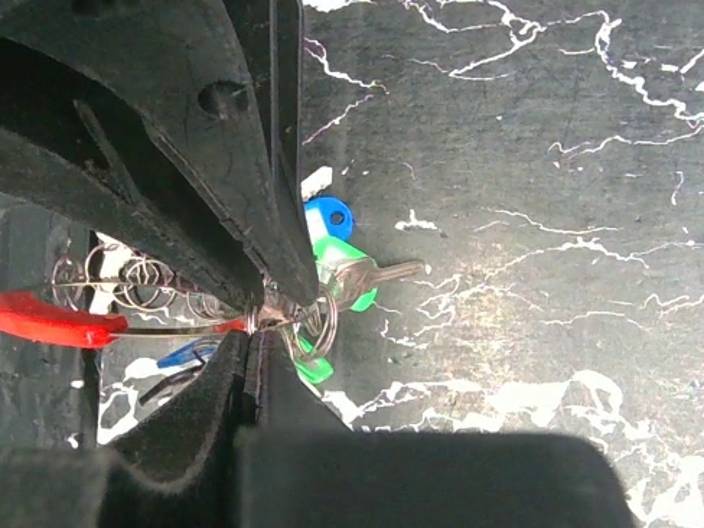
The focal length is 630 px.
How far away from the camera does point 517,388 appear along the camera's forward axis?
25.8cm

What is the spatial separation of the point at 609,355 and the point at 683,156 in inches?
3.28

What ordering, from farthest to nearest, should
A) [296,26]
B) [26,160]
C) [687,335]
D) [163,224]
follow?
[687,335] > [296,26] > [163,224] > [26,160]

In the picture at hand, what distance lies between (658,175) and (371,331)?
128mm

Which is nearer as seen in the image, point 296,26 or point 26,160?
point 26,160

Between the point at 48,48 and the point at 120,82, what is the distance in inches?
0.59

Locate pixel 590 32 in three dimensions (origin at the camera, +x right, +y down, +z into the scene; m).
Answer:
(0.095, -0.093, 0.262)

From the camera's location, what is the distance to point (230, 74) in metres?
0.10

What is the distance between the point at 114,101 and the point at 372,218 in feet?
0.52

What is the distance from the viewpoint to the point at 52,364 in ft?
0.88

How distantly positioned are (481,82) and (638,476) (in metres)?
0.17

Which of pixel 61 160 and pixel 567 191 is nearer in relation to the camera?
pixel 61 160

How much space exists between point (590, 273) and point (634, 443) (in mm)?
69

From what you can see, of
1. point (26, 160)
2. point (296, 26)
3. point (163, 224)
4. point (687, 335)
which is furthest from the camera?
point (687, 335)

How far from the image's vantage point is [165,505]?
1.71 inches

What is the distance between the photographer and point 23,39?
0.223 feet

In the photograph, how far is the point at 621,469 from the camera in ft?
0.84

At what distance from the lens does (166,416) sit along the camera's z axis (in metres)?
0.09

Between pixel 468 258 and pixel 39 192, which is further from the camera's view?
pixel 468 258

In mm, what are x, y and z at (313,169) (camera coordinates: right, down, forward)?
(-17, -40, 263)

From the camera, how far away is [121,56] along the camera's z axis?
8.0 cm

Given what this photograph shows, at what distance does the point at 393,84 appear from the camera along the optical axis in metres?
0.26

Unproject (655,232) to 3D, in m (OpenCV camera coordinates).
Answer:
(0.118, -0.012, 0.259)
